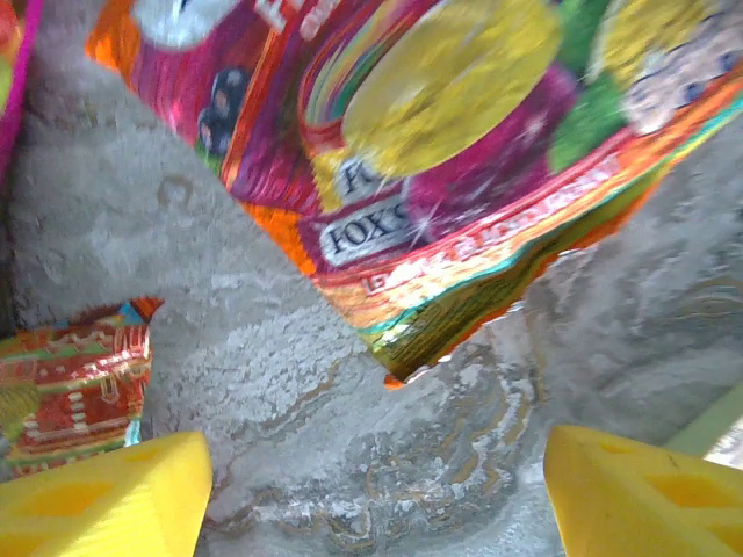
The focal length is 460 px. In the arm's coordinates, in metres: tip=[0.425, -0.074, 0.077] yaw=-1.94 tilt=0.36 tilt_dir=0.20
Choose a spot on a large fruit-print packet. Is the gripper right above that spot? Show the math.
Large fruit-print packet: pixel (422, 147)
Where the gripper would land: (405, 378)
Gap right in the image ≈ 0.007 m
Gap up in the image ≈ 0.064 m
Image right, in the arm's axes = (cos(yaw), sin(yaw)) = (cos(-1.94), sin(-1.94)) = (-0.361, -0.933)
Image up, in the arm's axes = (-sin(yaw), cos(yaw)) = (0.933, -0.361)
Move = gap right × image right + gap up × image up = 0.007 × (-0.361, -0.933) + 0.064 × (0.933, -0.361) = (0.057, -0.030) m
Goal = tip + move = (0.425, -0.074) + (0.057, -0.030) = (0.482, -0.104) m
Length of the move = √(0.057² + (-0.030)²) = 0.064 m
Lined up (within 0.02 m)? 0.064 ≥ 0.02, so no
